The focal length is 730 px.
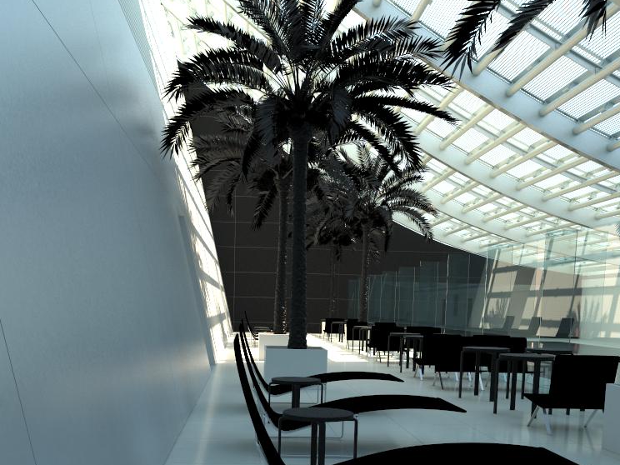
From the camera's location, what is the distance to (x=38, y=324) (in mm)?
3223

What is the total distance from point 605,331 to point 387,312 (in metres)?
15.4

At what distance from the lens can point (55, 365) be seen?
10.9 ft

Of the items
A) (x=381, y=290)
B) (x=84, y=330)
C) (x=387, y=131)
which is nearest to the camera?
(x=84, y=330)

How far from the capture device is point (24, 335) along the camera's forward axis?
2.98m

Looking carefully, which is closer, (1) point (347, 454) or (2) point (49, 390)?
(2) point (49, 390)

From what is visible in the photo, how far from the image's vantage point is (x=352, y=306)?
34.5 m

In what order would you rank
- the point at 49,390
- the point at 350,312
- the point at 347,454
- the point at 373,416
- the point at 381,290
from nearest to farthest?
the point at 49,390 → the point at 347,454 → the point at 373,416 → the point at 381,290 → the point at 350,312

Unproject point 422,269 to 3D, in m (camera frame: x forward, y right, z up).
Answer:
(20.50, 3.12, -1.03)

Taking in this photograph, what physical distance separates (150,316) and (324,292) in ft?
98.9

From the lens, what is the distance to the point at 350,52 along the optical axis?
11.5m

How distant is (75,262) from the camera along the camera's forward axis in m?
4.29

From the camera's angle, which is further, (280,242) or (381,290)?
(381,290)

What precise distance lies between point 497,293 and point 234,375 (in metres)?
5.53

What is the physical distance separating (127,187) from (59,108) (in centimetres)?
262

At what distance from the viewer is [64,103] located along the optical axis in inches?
204

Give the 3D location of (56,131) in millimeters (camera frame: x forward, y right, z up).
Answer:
(4670, -1570, 614)

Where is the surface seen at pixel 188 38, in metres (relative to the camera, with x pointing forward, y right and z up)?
(34.08, -5.33, 8.25)

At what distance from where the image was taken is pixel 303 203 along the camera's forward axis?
40.7 feet

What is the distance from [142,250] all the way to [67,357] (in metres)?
4.00

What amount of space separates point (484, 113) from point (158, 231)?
13.1 metres

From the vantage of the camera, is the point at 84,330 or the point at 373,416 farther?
the point at 373,416

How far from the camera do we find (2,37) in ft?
12.8
